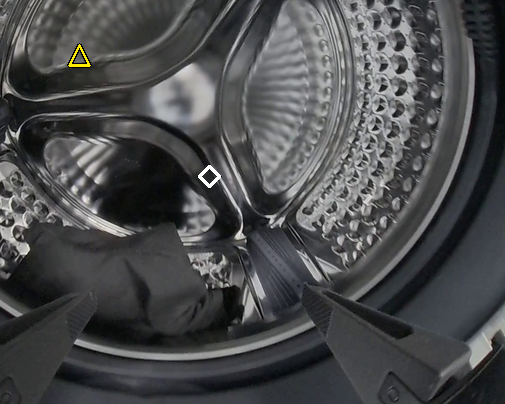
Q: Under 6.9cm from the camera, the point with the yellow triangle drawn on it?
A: no
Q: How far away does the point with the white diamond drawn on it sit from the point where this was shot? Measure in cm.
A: I'd say 29.2cm.
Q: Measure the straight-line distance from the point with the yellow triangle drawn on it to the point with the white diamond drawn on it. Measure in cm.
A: 22.9cm
